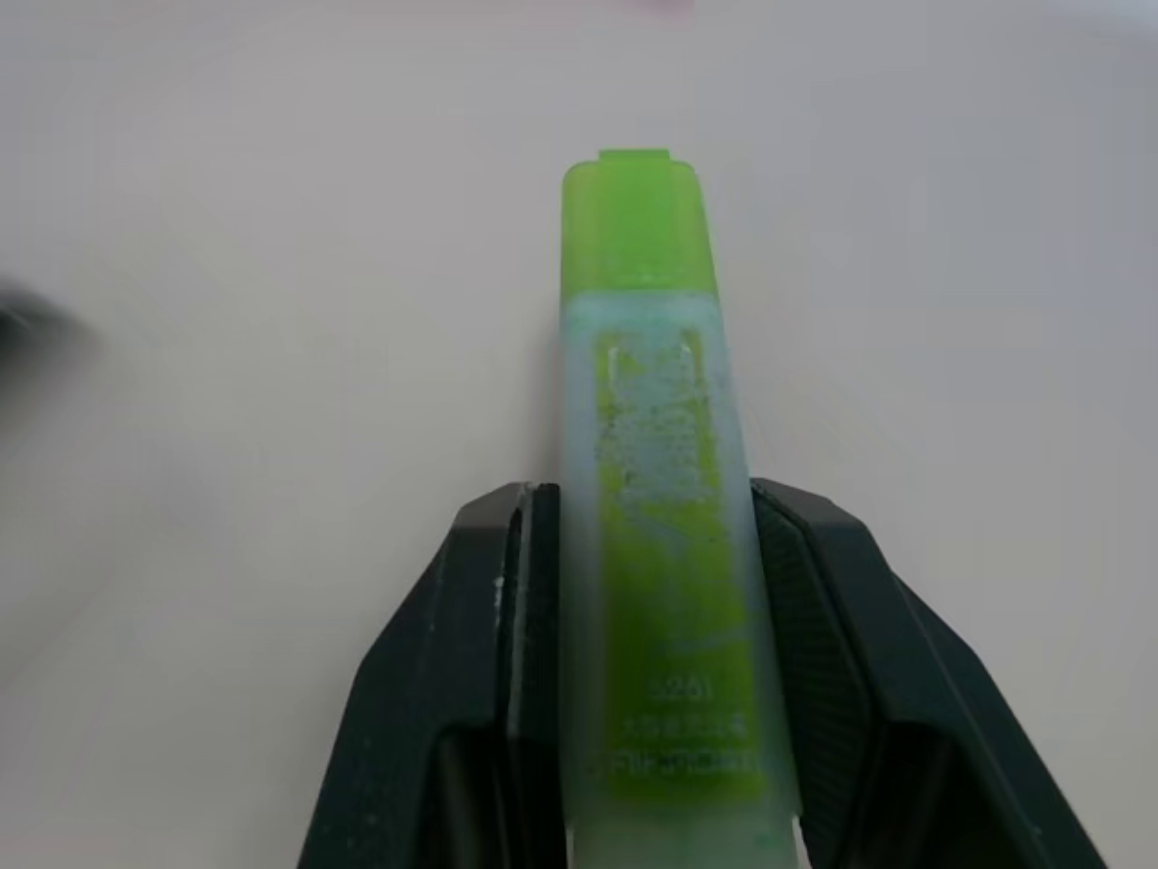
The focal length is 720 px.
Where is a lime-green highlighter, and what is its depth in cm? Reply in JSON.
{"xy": [666, 524], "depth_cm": 8.0}
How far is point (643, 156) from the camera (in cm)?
11.6
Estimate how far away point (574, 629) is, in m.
0.075
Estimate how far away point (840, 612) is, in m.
0.065
